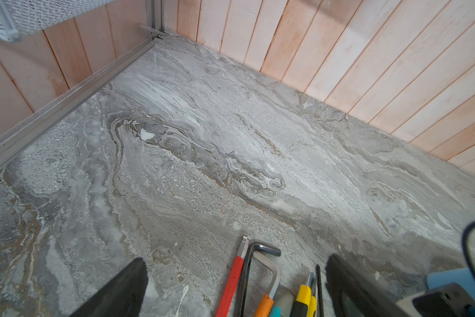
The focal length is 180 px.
If you want to line up with the bent key near (262, 247), is it a left or a right move? Right.
Give the along-axis distance from the fingertip plane to the bent key near (262, 247). [millimetres] 101 millimetres.
